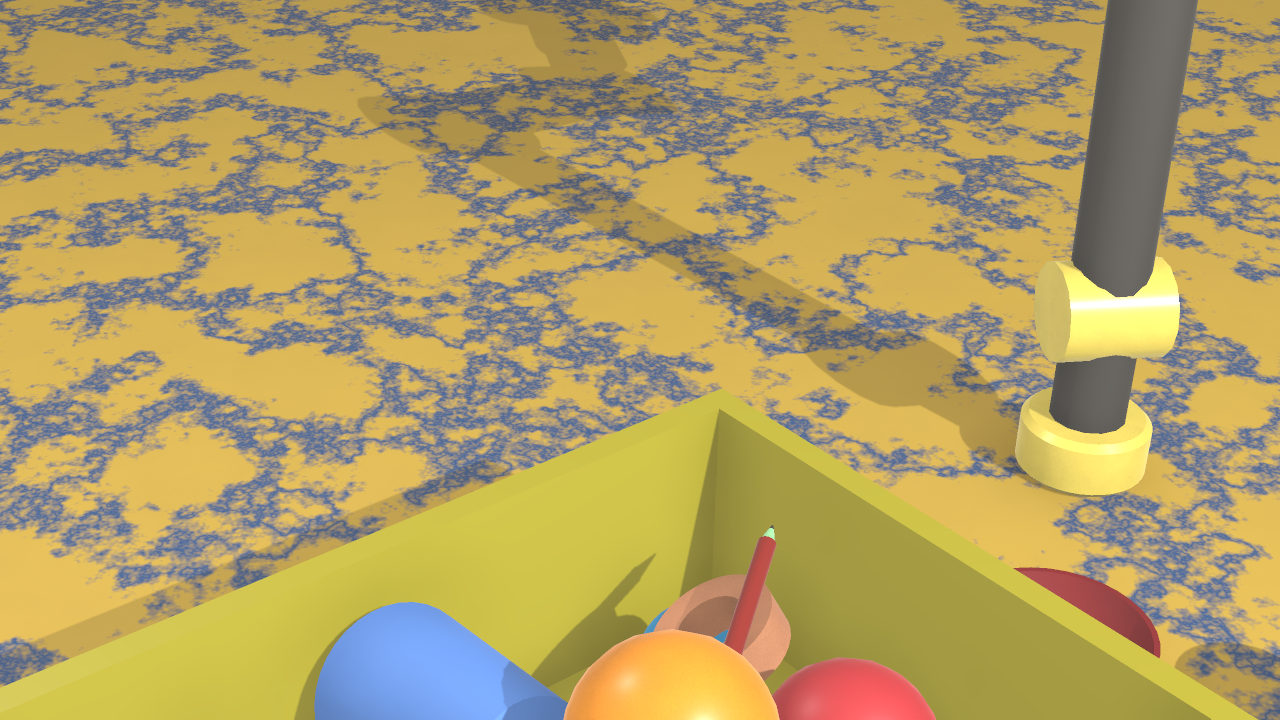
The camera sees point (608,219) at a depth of 1.26 m.
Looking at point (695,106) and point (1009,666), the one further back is point (695,106).
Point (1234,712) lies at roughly 0.62 m from the camera.
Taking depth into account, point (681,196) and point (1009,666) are 0.67 m apart.
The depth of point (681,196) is 1.30 m.
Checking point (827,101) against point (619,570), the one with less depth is point (619,570).
